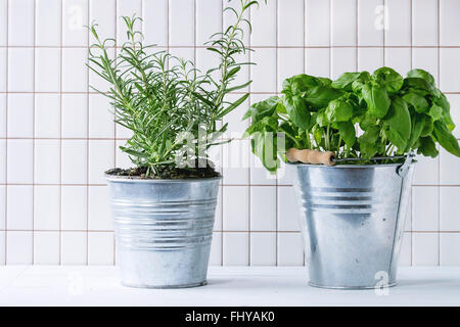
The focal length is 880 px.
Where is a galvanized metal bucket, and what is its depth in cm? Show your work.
Position in the image: (353, 222)
Endpoints: (346, 288), (359, 166)
Span in pixels = sqrt((359 - 346)^2 + (288 - 166)^2) = 123 px
Actual span ≈ 14.8 cm
Depth = focal length * actual span / span in pixels = 880 * 14.8 / 123 = 105.9 cm
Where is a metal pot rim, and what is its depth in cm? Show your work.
Position in the image: (157, 180)
Endpoints: (105, 178), (221, 179)
Span in pixels = sqrt((221 - 105)^2 + (179 - 178)^2) = 116 px
Actual span ≈ 14.1 cm
Depth = focal length * actual span / span in pixels = 880 * 14.1 / 116 = 107.0 cm
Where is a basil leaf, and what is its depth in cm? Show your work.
Position in the image: (399, 124)
Endpoints: (398, 97), (400, 150)
Span in pixels = sqrt((400 - 398)^2 + (150 - 97)^2) = 53 px
Actual span ≈ 6.1 cm
Depth = focal length * actual span / span in pixels = 880 * 6.1 / 53 = 101.3 cm
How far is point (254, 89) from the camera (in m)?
1.267
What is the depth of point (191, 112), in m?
1.096
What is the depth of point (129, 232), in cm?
106.9
